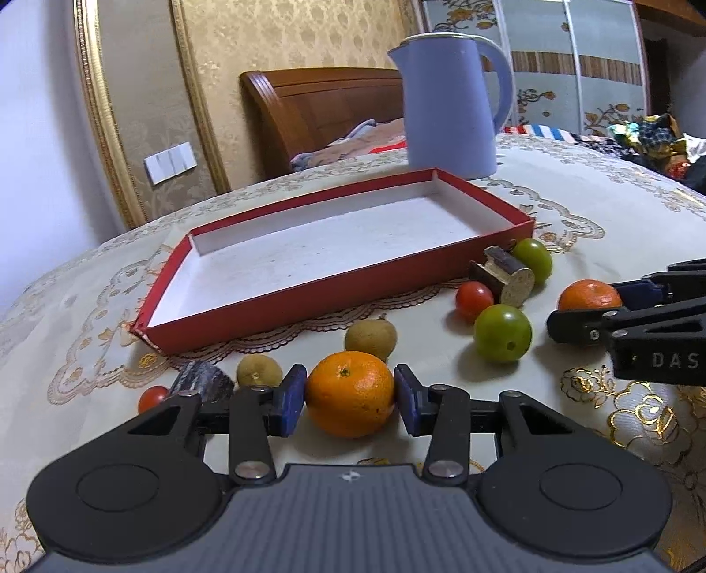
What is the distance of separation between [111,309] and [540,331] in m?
0.42

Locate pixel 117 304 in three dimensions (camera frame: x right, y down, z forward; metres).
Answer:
(-0.274, 0.014, 0.321)

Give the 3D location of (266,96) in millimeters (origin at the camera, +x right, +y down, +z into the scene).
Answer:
(-322, -760, 1085)

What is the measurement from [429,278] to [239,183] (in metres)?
1.12

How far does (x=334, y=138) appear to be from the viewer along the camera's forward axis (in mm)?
1414

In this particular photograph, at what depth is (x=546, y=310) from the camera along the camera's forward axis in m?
0.20

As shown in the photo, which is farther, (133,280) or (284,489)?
(133,280)

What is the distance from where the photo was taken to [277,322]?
22.9cm

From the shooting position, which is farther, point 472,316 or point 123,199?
point 123,199

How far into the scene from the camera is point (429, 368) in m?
0.18

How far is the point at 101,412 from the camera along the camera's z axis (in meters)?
0.18

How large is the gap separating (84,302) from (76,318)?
0.04 meters

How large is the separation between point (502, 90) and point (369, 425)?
1.840 feet

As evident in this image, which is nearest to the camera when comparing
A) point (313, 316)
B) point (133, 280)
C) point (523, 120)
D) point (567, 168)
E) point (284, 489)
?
point (284, 489)

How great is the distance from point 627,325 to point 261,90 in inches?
52.29

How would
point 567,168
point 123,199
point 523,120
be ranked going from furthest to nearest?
point 523,120
point 123,199
point 567,168

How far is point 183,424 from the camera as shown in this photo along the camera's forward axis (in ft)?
0.25

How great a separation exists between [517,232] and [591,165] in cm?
43.7

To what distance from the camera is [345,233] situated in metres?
0.34

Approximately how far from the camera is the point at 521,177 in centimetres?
42.7

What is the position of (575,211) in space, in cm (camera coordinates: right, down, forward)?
(26.1, -9.5, 31.1)

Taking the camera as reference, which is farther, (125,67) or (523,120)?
(523,120)

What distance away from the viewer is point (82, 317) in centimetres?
31.2
